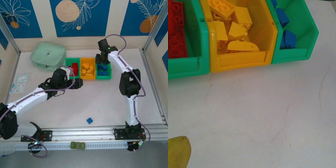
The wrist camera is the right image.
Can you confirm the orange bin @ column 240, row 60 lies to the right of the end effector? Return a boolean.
False
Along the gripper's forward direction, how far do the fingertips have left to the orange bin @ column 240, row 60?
17.9 centimetres.
